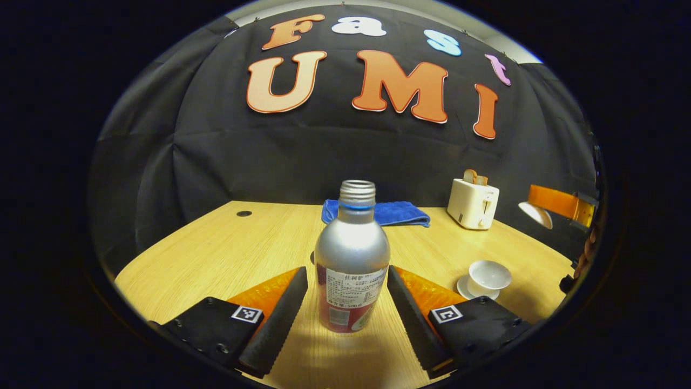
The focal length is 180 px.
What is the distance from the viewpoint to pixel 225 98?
1.414ft

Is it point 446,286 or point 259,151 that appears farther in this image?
point 259,151

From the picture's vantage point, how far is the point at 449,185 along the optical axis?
605 mm

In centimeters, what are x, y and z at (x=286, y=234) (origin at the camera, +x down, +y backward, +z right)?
(10.1, -38.8, -14.0)

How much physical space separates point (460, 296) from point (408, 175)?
56.3 cm

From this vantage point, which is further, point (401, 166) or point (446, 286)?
point (401, 166)

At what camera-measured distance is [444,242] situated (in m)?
0.381

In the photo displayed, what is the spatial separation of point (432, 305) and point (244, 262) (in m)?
0.308

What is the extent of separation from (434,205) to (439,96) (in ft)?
1.624

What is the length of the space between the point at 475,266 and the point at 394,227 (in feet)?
0.938

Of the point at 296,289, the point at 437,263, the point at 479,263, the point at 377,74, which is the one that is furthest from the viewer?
the point at 377,74

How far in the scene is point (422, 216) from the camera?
49.4cm

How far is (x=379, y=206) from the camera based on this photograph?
1.901 ft

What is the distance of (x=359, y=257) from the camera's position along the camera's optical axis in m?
0.106

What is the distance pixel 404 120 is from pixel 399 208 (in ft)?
1.128

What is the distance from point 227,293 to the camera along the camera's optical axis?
174 mm

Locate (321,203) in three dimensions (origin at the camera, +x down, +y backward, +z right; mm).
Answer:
(24, -606, -83)

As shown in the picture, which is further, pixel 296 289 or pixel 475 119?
pixel 475 119

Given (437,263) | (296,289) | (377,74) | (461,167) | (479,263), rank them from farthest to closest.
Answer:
(461,167)
(377,74)
(437,263)
(479,263)
(296,289)

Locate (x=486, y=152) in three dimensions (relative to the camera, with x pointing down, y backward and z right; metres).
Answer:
(-0.218, -0.523, 0.596)

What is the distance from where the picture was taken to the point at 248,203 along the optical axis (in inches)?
22.12

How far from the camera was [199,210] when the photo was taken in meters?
0.558

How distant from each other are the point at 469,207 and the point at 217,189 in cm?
91.3
